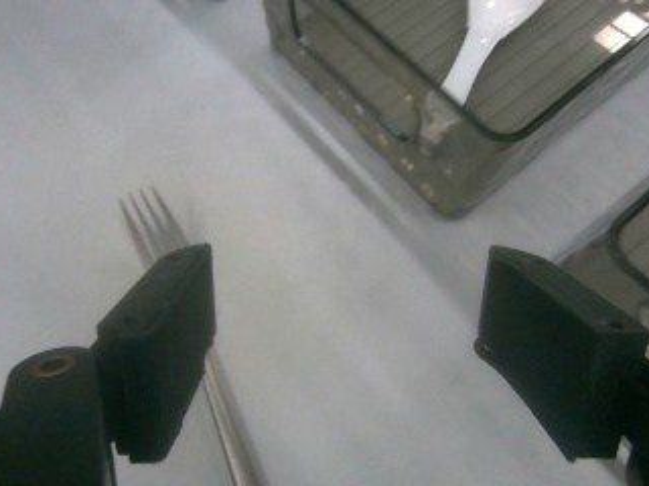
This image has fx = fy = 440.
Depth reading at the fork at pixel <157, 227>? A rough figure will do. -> 22 cm
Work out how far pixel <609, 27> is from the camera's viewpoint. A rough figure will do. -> 25 cm
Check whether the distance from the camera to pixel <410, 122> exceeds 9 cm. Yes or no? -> yes
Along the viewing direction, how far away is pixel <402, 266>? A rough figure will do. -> 21 cm
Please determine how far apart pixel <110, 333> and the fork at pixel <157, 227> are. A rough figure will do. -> 17 cm
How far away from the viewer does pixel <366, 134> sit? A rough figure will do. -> 23 cm
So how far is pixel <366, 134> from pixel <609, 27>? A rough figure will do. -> 15 cm
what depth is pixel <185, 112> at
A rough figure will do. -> 24 cm
